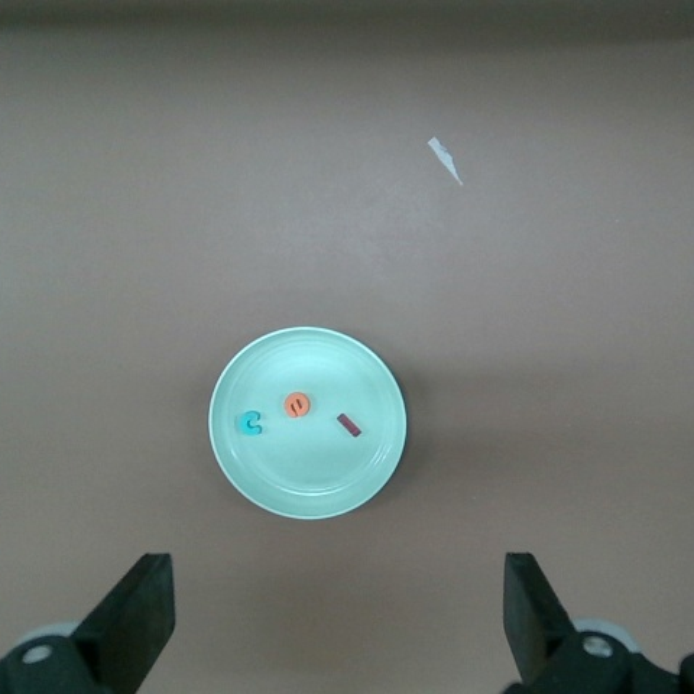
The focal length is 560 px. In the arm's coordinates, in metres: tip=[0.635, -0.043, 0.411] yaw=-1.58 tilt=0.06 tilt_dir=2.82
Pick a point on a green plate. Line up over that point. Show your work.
Green plate: at (318, 463)
Spot straight below the gripper: (373, 357)
Error right in the image ~ -0.061 m
Error up in the image ~ -0.114 m
Image right, in the arm's axes = (cos(yaw), sin(yaw)) = (cos(-1.58), sin(-1.58)) = (-0.009, -1.000)
Image up, in the arm's axes = (-sin(yaw), cos(yaw)) = (1.000, -0.009)
Move = error right * image right + error up * image up = -0.061 * (-0.009, -1.000) + (-0.114) * (1.000, -0.009) = (-0.113, 0.062) m
Target = tip + move = (0.635, -0.043) + (-0.113, 0.062) = (0.522, 0.019) m
Length of the move = sqrt((-0.113)**2 + 0.062**2) = 0.129 m
Lined up before the move (within 0.02 m)? 0.129 >= 0.02, so no
